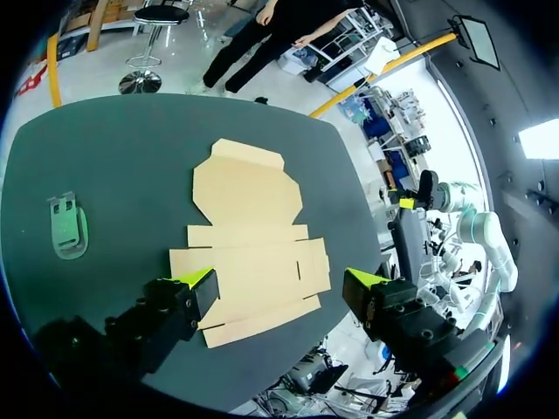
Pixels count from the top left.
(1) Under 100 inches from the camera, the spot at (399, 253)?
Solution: yes
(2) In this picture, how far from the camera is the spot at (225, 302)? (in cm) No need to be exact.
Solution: 27 centimetres
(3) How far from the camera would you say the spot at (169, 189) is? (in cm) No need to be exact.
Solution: 27 centimetres
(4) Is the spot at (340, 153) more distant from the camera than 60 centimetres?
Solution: yes
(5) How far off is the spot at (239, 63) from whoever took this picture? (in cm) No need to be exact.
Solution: 174 centimetres
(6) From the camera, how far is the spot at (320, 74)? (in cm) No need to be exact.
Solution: 268 centimetres
